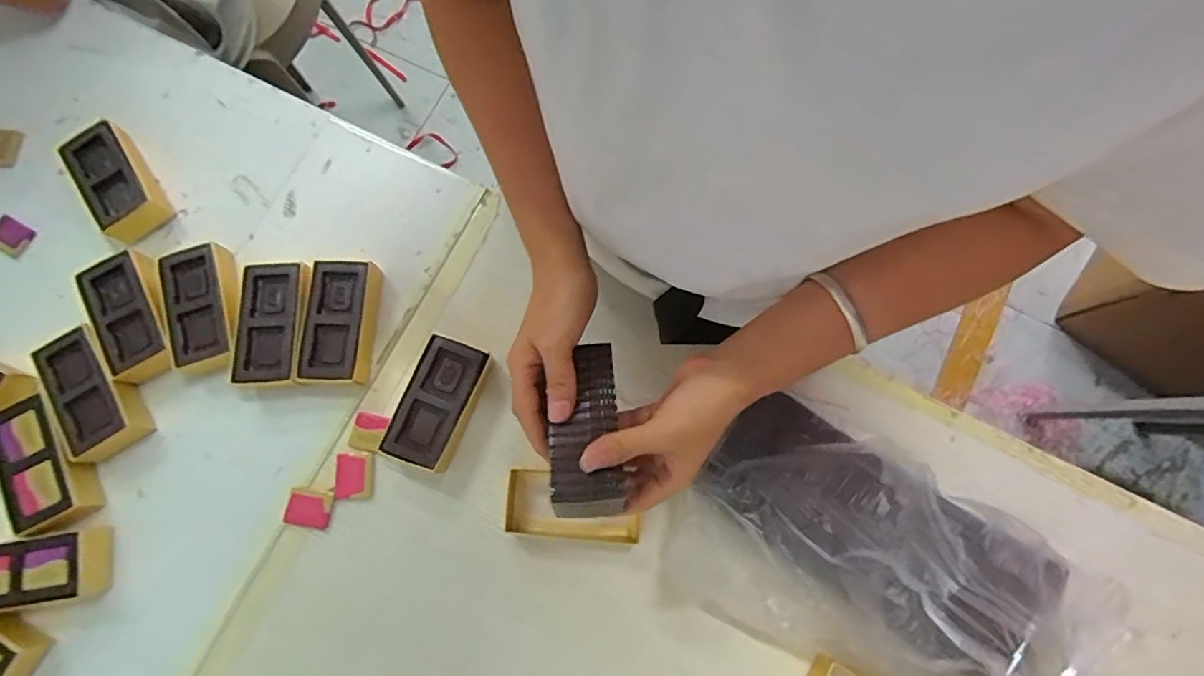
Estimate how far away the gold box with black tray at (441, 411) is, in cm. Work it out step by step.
Opposite edges: (463, 343), (409, 464)
Actual span ≈ 12.0 cm
Span in the image = √((463 − 409)² + (464 − 343)²) = 133 px
Focal length ≈ 560 px
Depth = focal length × actual span ÷ span in the image = 560 × 12.0 ÷ 133 = 50.5 cm
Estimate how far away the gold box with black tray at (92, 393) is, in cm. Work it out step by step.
Opposite edges: (56, 338), (118, 453)
Actual span ≈ 11.9 cm
Span in the image = √((118 − 56)² + (453 − 338)²) = 131 px
Depth = focal length × actual span ÷ span in the image = 560 × 11.9 ÷ 131 = 50.9 cm
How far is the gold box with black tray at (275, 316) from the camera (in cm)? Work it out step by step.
Opposite edges: (277, 263), (262, 385)
Actual span ≈ 11.5 cm
Span in the image = √((277 − 262)² + (385 − 263)²) = 123 px
Depth = focal length × actual span ÷ span in the image = 560 × 11.5 ÷ 123 = 52.4 cm
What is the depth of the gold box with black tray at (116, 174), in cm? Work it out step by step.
Opposite edges: (83, 130), (148, 235)
Actual span ≈ 12.2 cm
Span in the image = √((148 − 83)² + (235 − 130)²) = 123 px
Depth = focal length × actual span ÷ span in the image = 560 × 12.2 ÷ 123 = 55.5 cm
